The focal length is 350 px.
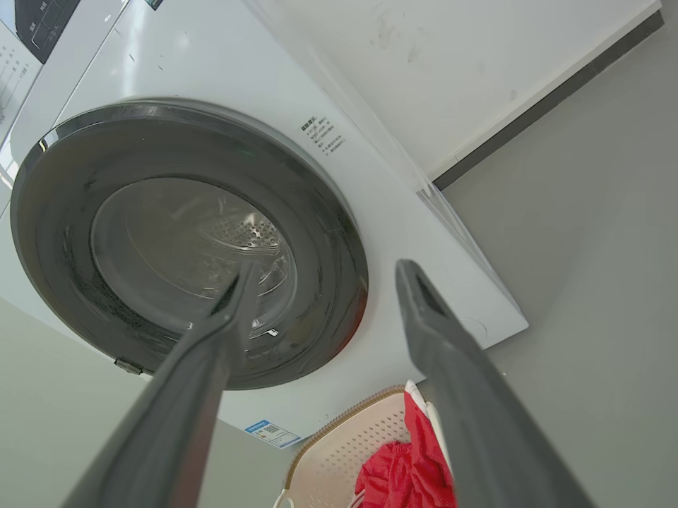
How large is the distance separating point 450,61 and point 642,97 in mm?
428

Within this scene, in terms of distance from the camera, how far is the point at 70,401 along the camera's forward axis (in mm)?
1056

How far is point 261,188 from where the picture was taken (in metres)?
0.40

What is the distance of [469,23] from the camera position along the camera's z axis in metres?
0.86

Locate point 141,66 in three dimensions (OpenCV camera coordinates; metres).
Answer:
(-0.211, -0.200, 0.357)

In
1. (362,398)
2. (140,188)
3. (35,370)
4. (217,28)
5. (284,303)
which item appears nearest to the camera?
(217,28)

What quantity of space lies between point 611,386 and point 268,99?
593 millimetres

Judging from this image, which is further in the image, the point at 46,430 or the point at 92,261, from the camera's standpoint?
the point at 46,430

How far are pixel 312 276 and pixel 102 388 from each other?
38.72 inches

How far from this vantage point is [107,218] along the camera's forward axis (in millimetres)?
481

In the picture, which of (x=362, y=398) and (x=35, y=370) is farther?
(x=35, y=370)

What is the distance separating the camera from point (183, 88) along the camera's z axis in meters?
0.37

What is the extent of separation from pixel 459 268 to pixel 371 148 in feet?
0.75

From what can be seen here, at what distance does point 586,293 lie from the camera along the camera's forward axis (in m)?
0.61

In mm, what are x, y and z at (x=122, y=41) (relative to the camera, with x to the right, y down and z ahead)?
(-225, -221, 344)

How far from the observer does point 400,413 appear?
0.58 metres

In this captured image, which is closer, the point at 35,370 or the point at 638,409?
the point at 638,409

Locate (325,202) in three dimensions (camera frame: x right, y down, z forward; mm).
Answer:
(-17, -58, 398)

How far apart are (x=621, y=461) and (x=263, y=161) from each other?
569 millimetres

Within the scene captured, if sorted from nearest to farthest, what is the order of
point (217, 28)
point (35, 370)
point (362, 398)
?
point (217, 28) < point (362, 398) < point (35, 370)

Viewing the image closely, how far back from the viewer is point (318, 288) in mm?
491

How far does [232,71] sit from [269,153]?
97 mm

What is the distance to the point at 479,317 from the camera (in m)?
0.58
